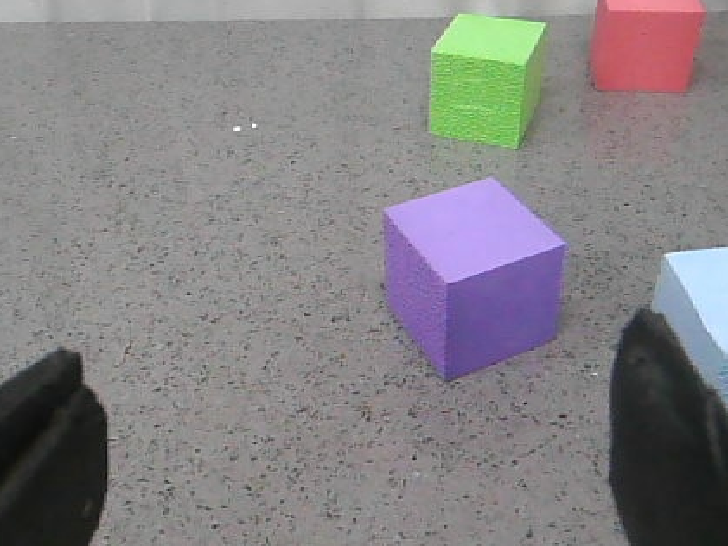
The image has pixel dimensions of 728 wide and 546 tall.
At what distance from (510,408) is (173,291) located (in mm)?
184

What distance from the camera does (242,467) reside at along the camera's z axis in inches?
13.97

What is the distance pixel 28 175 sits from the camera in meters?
0.535

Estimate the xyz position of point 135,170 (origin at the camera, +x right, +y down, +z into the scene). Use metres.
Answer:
(-0.144, -0.065, 0.536)

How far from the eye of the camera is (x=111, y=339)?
41.7 cm

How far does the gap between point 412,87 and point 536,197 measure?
15.8 cm

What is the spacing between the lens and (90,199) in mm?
512

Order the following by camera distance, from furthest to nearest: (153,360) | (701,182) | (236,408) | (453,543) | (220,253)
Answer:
(701,182), (220,253), (153,360), (236,408), (453,543)

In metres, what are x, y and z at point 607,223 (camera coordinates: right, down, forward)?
(0.137, -0.028, 0.473)

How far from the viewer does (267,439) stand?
1.199 feet

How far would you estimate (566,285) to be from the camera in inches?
17.09

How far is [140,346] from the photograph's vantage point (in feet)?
1.354

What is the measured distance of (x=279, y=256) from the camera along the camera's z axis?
462mm

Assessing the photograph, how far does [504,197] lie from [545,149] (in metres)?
0.157

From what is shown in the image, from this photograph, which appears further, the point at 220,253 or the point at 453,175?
the point at 453,175

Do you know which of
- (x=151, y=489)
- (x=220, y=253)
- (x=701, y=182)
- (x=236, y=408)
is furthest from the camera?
(x=701, y=182)

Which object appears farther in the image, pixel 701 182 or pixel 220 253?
pixel 701 182

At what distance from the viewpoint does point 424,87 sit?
60.7cm

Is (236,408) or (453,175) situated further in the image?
(453,175)

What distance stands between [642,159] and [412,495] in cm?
28.5

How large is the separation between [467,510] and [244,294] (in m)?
0.166

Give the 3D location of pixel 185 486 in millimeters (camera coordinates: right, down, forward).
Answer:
(-72, 86, 349)

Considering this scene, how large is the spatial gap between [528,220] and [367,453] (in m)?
0.124
